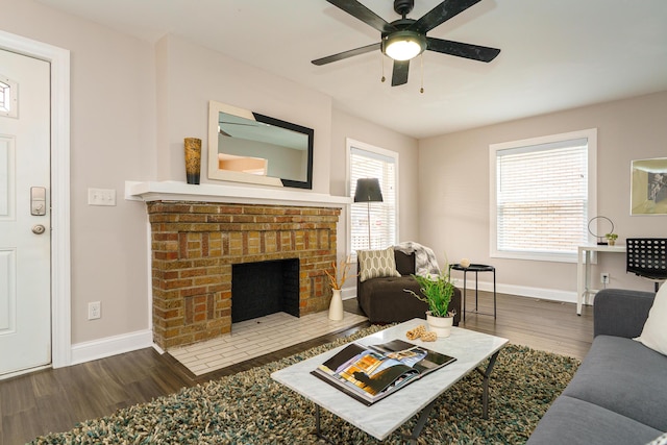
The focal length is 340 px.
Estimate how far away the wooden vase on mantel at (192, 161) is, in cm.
270.5
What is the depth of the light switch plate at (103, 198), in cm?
259.2
